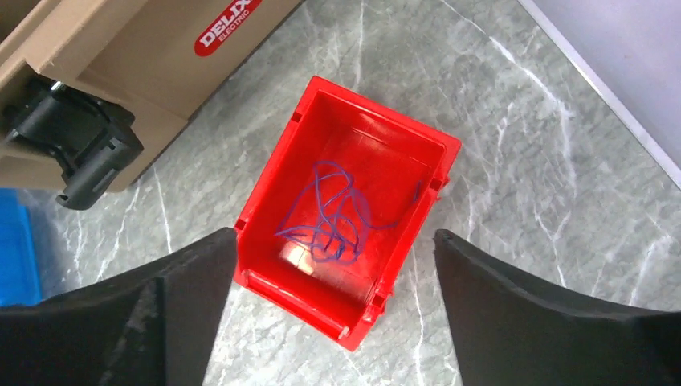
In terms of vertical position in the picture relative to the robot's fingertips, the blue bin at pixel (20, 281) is further down.
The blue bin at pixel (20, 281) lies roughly 0.36 meters from the fingertips.
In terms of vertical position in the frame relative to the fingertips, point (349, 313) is further down.
